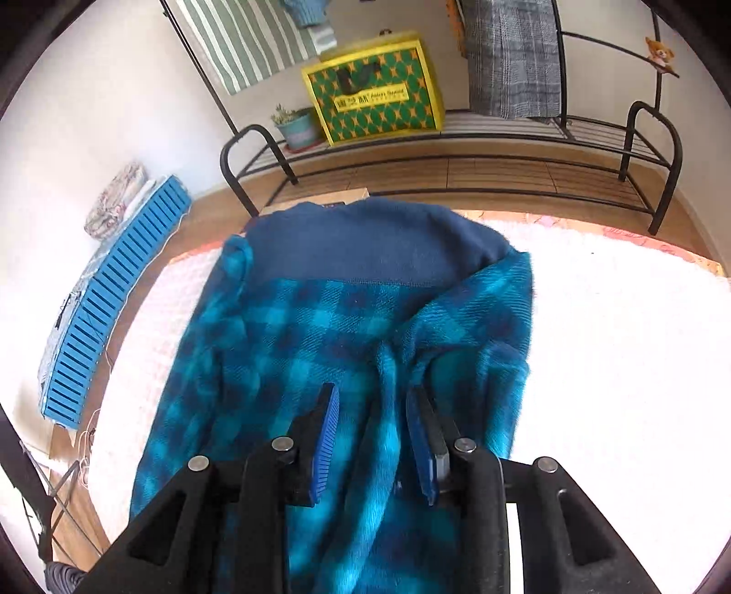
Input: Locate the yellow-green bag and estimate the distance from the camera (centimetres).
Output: <375, 95>, 55.8 cm
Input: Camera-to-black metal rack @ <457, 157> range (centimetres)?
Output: 87.8 cm
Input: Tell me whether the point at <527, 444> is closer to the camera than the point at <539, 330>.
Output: yes
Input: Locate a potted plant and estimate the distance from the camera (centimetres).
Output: <297, 128>, 73.9 cm
